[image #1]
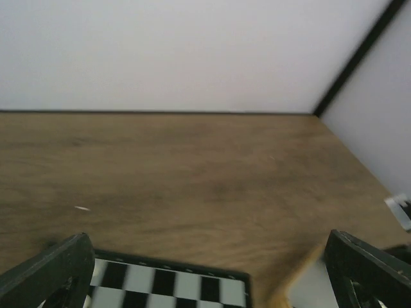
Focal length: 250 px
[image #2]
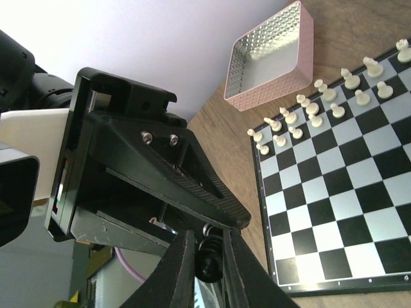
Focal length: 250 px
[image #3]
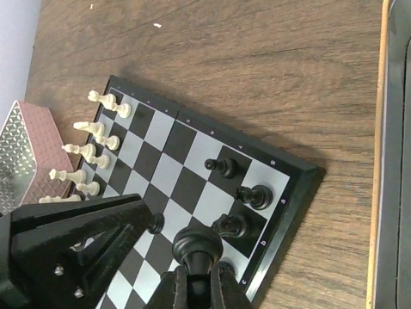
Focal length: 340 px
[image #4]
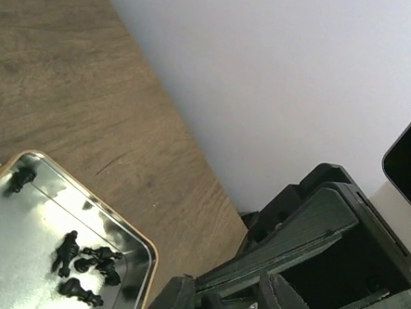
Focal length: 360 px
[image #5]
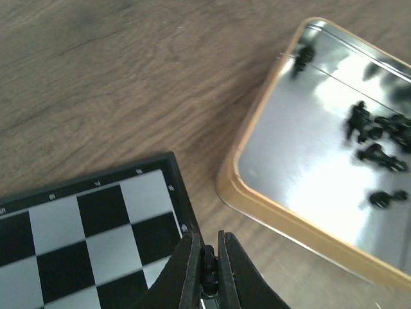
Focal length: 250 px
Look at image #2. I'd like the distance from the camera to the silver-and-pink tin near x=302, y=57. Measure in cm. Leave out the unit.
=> 42.2
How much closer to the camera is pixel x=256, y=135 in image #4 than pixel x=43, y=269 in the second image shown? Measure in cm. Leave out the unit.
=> 145.2
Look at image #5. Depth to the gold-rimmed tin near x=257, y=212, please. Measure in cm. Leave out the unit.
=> 19.7
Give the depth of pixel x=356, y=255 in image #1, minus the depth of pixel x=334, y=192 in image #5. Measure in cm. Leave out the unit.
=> -16.0
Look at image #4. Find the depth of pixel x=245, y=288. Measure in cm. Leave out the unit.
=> 11.1
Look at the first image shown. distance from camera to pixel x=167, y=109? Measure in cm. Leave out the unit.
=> 65.0
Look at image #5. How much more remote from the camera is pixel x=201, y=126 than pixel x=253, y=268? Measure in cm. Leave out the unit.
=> 17.1
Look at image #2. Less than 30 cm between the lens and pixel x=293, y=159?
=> no
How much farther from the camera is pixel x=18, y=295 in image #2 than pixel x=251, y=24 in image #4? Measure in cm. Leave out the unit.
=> 138.1
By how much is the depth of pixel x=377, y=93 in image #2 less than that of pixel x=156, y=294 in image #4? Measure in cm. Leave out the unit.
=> 13.9
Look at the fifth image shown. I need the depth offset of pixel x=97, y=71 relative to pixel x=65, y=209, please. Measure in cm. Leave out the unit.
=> 5.7
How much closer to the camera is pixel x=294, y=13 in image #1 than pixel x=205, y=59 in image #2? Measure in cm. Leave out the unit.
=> 8.9
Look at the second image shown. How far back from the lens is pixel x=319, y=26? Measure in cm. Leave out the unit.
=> 47.1
